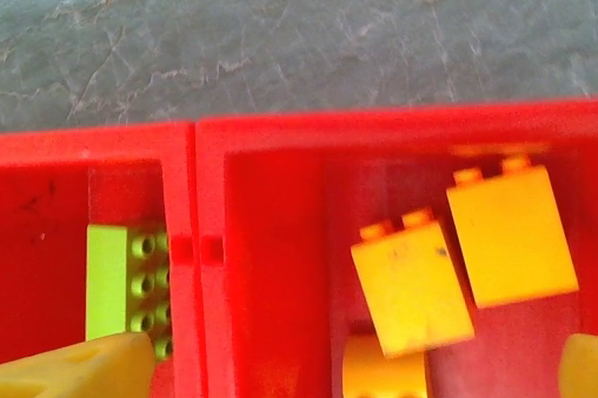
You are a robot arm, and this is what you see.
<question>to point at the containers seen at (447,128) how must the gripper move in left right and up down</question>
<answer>21 mm to the right; 37 mm up</answer>
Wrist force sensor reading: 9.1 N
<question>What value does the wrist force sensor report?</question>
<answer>The wrist force sensor reports 9.1 N.</answer>
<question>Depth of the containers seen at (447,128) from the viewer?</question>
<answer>106 mm</answer>
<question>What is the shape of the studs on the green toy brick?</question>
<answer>Round, cylindrical</answer>
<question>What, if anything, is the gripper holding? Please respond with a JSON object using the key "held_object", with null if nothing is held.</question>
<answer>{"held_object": null}</answer>
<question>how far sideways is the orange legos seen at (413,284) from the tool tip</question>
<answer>18 mm to the right</answer>
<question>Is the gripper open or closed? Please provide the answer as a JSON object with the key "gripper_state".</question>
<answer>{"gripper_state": "open"}</answer>
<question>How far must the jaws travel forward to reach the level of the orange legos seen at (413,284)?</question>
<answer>54 mm</answer>
